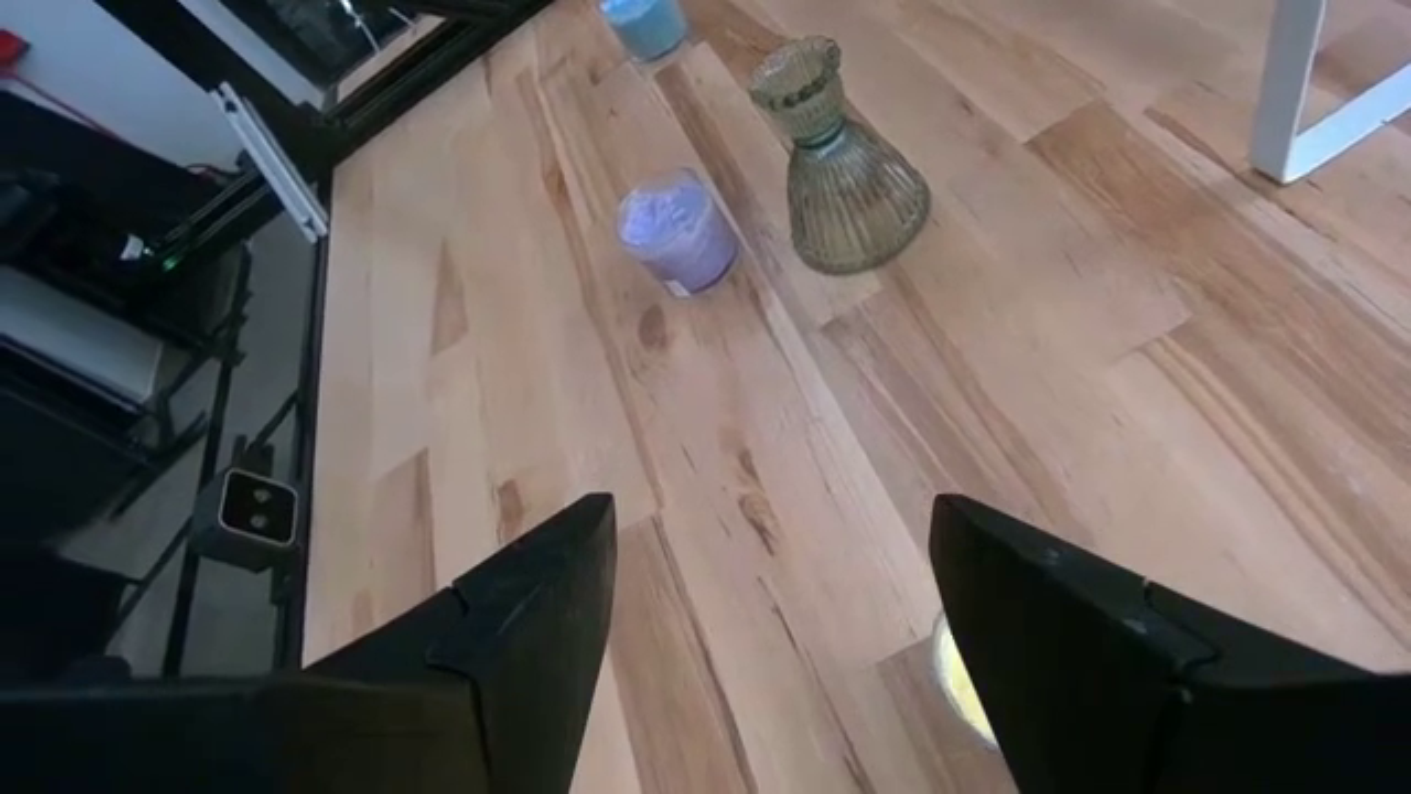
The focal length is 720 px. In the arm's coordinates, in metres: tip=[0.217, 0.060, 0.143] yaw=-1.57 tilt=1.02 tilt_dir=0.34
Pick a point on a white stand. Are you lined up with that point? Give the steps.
White stand: pixel (1290, 153)
Where the gripper would land if it went straight down: (997, 696)
Error right in the picture ~ 0.138 m
Error up in the picture ~ 0.166 m
Picture right, in the arm's axes = (cos(yaw), sin(yaw)) = (cos(-1.57), sin(-1.57)) = (0.001, -1.000)
Picture up, in the arm's axes = (-sin(yaw), cos(yaw)) = (1.000, 0.001)
Move = error right * picture right + error up * picture up = 0.138 * (0.001, -1.000) + 0.166 * (1.000, 0.001) = (0.166, -0.138) m
Target = tip + move = (0.217, 0.060) + (0.166, -0.138) = (0.383, -0.078) m
Length of the move = sqrt(0.166**2 + (-0.138)**2) = 0.216 m
Lined up (within 0.02 m)? 0.216 >= 0.02, so no
